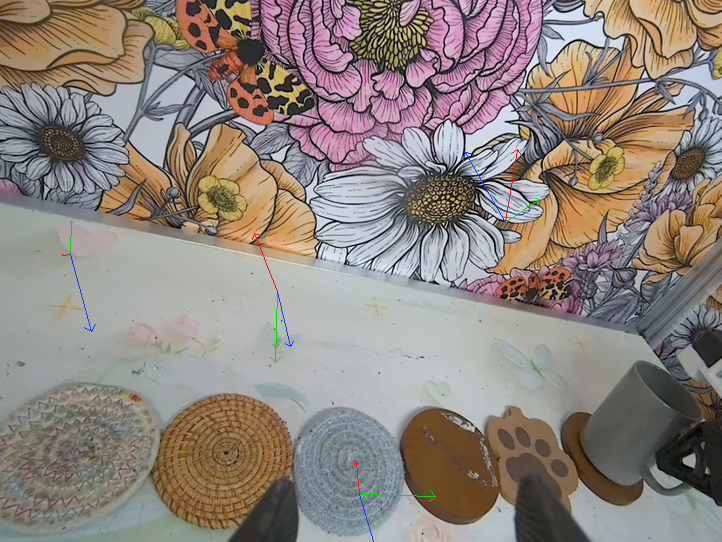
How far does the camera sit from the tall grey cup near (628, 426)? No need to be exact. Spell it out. Forty-seven centimetres
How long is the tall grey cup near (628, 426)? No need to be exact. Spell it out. Thirteen centimetres
